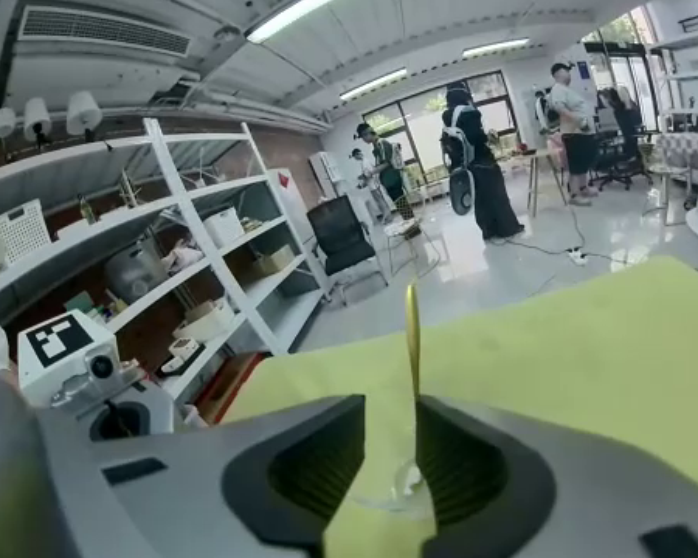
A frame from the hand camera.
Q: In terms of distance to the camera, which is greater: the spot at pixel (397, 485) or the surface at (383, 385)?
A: The surface at (383, 385), by depth.
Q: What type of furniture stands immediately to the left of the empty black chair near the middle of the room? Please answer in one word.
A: Shelf
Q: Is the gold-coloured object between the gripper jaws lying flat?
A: No, it is upright.
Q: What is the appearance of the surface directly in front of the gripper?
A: It is a plain, flat, yellow-green surface.
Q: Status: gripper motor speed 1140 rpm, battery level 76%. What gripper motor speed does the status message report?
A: 1140 rpm
